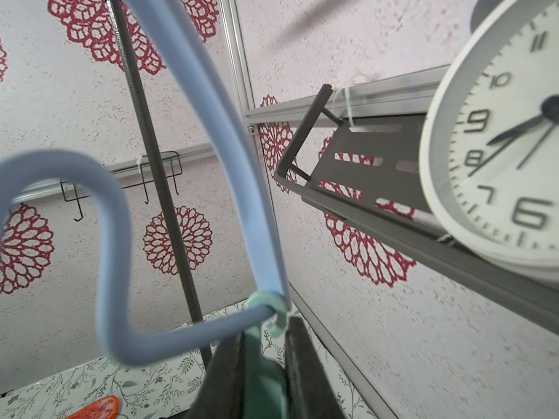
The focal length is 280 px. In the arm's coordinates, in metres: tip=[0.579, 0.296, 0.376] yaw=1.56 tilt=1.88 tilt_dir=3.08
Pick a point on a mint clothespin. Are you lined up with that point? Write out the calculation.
Mint clothespin: pixel (263, 382)
Going straight down, the gripper lands at: (266, 334)
Offset right in the picture ≈ 0.000 m
Offset up in the picture ≈ -0.027 m
Picture right, in the arm's axes = (cos(yaw), sin(yaw)) = (cos(1.56), sin(1.56)) = (0.011, 1.000)
Picture up, in the arm's axes = (-sin(yaw), cos(yaw)) = (-1.000, 0.011)
Move = offset right * picture right + offset up * picture up = 0.000 * (0.011, 1.000) + (-0.027) * (-1.000, 0.011) = (0.027, 0.000) m
Goal = tip + move = (0.579, 0.296) + (0.027, 0.000) = (0.606, 0.296) m
Length of the move = sqrt(0.027^2 + 0.000^2) = 0.027 m
Lined up (within 0.02 m)? 0.027 >= 0.02, so no
